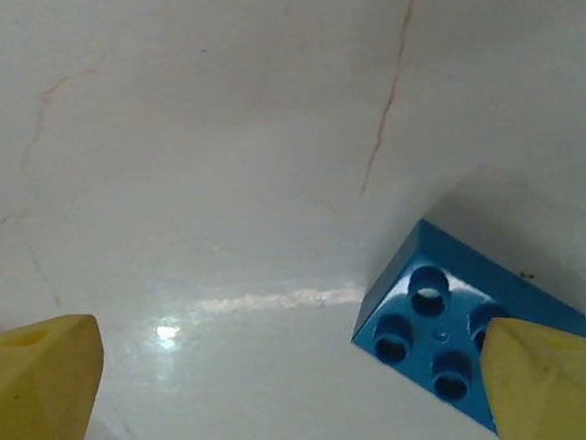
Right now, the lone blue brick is 4.3 cm from the gripper tips.
